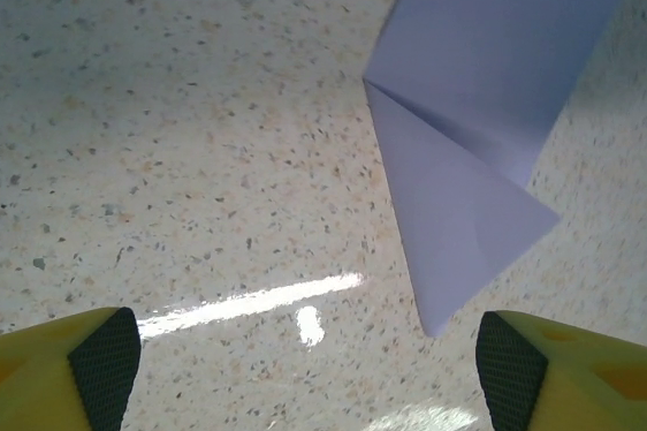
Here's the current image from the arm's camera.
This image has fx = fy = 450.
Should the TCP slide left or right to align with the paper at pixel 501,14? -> It's right for the paper at pixel 501,14.
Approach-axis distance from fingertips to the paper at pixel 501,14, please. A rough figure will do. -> Around 0.17 m to go.
